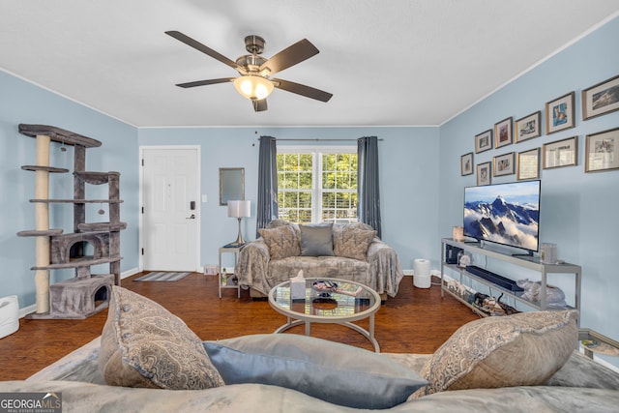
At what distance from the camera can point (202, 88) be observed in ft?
9.03

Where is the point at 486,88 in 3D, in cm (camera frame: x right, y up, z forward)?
(194, 130, 276)

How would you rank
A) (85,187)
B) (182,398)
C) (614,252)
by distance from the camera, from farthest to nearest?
(85,187), (614,252), (182,398)

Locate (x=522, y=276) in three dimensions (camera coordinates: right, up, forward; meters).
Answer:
(2.07, -0.67, 2.43)

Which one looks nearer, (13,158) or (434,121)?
(13,158)

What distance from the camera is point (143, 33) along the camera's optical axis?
6.13 ft

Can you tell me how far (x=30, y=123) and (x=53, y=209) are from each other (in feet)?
3.06

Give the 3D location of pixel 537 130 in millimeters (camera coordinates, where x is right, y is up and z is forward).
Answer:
(2064, 692, 2271)

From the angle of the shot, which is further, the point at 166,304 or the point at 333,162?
the point at 333,162

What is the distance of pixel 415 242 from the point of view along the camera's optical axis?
407 cm

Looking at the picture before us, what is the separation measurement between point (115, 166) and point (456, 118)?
16.4 ft

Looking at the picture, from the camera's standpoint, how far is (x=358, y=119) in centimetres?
375

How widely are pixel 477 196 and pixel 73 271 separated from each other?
4.83 m

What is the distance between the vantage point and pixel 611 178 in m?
1.71

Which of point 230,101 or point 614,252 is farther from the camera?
point 230,101

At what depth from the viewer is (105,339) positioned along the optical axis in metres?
0.60

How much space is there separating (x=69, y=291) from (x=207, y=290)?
4.49 feet

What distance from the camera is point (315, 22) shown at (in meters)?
1.76

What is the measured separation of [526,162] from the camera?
7.85 ft

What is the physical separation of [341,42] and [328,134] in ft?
6.98

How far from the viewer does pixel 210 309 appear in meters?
2.77

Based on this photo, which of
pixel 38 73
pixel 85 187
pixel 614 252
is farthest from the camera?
pixel 85 187

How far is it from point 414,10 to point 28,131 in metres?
3.60
